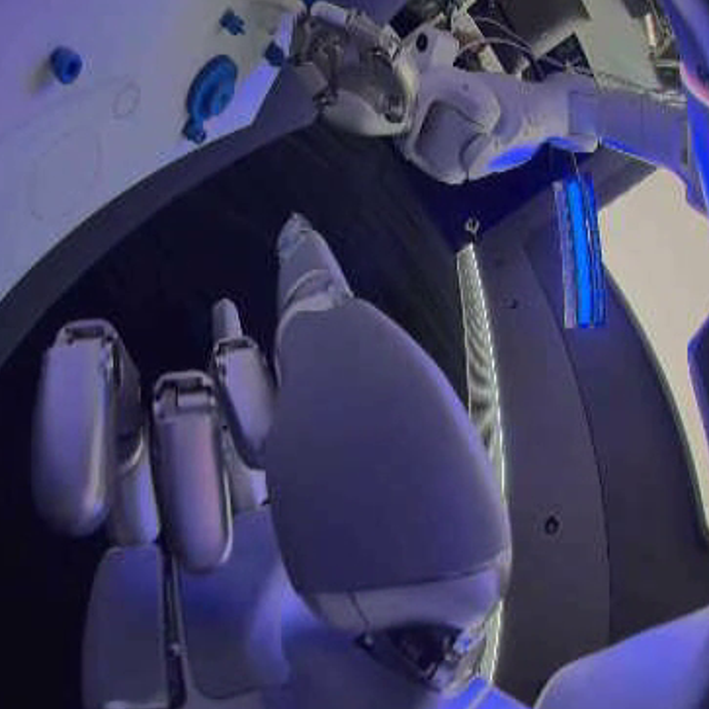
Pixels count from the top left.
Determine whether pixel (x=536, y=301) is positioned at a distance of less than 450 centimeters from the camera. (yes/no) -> yes
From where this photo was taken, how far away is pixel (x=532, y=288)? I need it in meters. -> It's roughly 1.909 meters from the lens.
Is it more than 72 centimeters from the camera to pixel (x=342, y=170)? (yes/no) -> yes
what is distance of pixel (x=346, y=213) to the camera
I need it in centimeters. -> About 147.2 centimeters from the camera.
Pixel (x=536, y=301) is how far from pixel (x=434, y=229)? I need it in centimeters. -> Roughly 127.7 centimeters.
